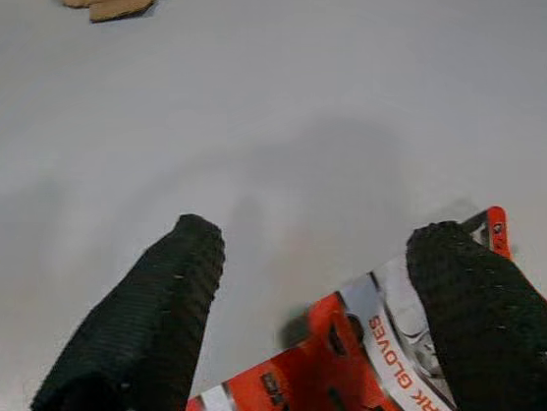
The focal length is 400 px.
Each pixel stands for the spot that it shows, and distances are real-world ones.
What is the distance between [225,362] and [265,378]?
0.014 meters

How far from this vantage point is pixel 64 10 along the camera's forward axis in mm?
286

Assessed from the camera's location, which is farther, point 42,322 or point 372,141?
point 372,141

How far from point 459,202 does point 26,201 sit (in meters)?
0.184

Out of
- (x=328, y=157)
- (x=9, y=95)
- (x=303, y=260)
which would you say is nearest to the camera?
(x=303, y=260)

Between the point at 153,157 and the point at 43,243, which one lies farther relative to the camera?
the point at 153,157

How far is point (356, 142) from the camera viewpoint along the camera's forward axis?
0.192m

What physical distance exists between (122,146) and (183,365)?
5.65 inches

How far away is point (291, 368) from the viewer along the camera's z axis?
125 mm

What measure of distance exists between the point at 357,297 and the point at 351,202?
47 millimetres

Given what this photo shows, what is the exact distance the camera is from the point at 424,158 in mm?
184

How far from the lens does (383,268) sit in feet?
0.468

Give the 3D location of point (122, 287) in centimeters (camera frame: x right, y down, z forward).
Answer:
(-2.7, 1.5, 7.1)

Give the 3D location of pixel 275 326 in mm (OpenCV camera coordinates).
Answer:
(1, 41, 134)

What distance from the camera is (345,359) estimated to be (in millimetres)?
126

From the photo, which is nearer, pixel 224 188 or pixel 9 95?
pixel 224 188

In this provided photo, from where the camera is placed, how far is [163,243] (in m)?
0.086

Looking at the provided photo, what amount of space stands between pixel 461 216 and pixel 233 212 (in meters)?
0.095

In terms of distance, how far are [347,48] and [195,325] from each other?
218 mm

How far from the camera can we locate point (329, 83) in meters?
0.224

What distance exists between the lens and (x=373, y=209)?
0.166 meters

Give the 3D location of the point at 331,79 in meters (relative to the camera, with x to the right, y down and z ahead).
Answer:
(0.033, -0.072, 0.226)

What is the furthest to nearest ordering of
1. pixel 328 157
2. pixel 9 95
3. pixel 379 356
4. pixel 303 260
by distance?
1. pixel 9 95
2. pixel 328 157
3. pixel 303 260
4. pixel 379 356
